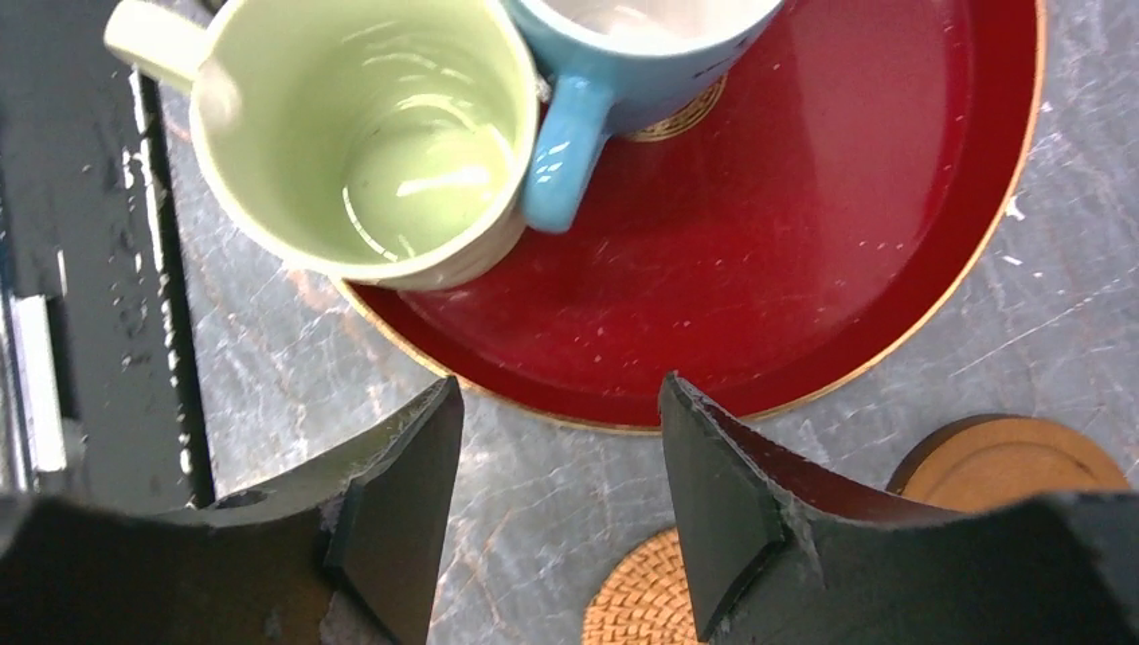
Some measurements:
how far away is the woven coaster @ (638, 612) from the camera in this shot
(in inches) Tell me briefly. The depth at the woven coaster @ (638, 612) is 9 inches.
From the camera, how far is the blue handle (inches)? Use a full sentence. Relative to the camera, the blue handle sits at a depth of 6 inches.
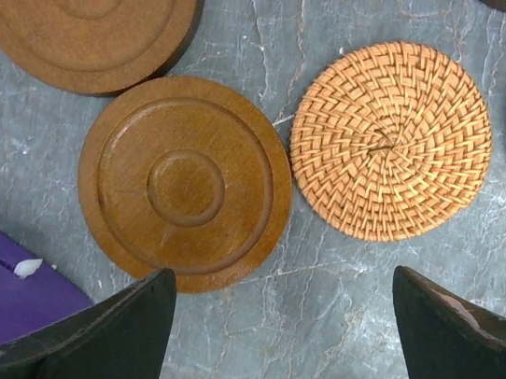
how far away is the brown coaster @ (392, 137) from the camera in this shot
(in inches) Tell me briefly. The depth at the brown coaster @ (392, 137) is 8 inches.
